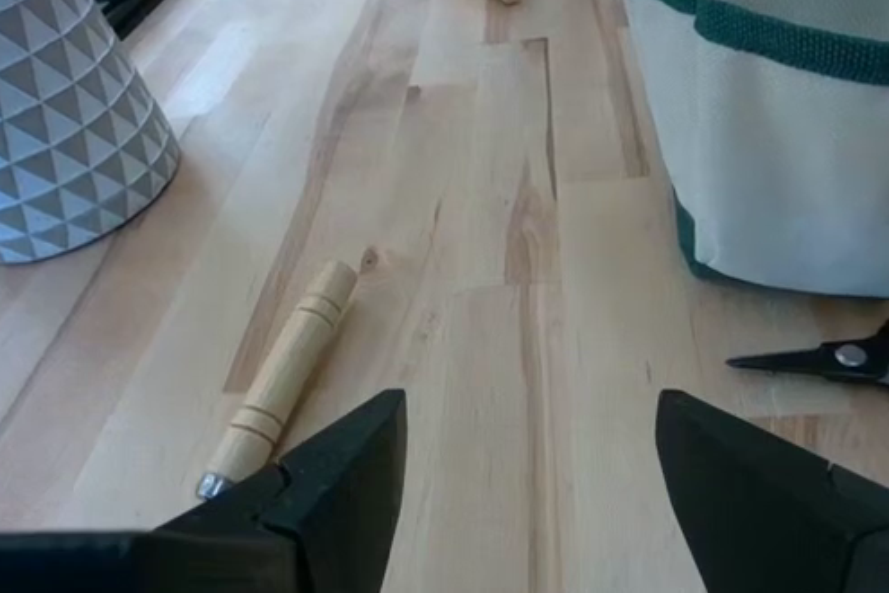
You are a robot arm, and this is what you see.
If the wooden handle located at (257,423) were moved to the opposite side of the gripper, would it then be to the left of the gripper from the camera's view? no
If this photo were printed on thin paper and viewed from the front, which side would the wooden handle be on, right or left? left
